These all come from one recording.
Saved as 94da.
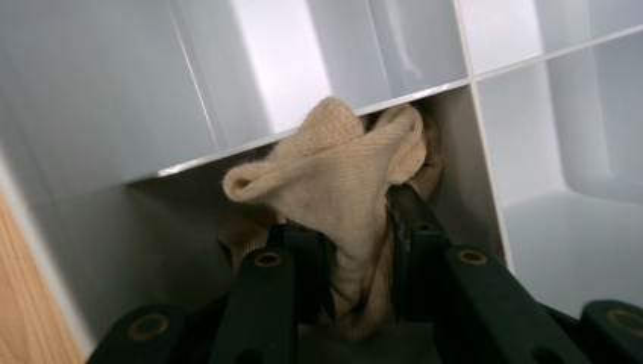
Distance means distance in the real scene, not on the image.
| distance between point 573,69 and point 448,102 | 8.2 cm. |
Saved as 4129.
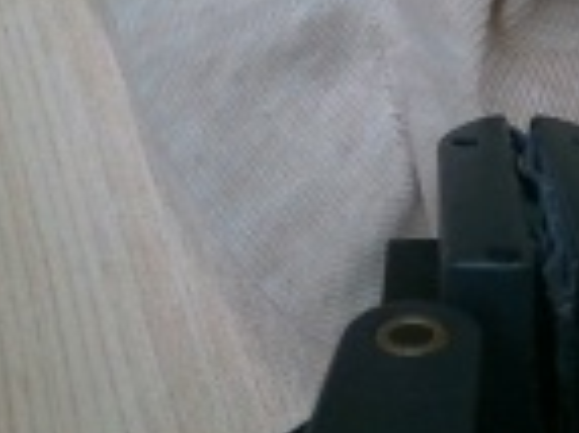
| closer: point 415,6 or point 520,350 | Point 520,350. |
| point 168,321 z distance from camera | 12.7 cm. |
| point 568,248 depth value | 6.5 cm. |
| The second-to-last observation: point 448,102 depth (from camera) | 8.0 cm. |
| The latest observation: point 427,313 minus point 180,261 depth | -6.8 cm. |
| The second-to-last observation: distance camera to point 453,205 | 7.8 cm. |
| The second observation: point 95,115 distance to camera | 13.8 cm. |
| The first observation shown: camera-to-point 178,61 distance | 11.0 cm. |
